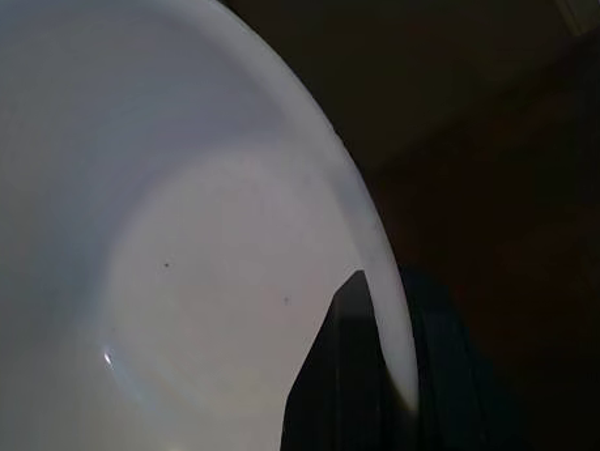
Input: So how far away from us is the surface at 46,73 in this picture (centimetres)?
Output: 11.7 cm.
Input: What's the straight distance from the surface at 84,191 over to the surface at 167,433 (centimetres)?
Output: 7.0 cm.
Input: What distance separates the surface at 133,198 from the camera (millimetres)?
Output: 144 mm.
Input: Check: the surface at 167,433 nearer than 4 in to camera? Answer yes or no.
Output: No.
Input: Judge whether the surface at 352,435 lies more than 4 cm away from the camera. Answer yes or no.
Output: Yes.
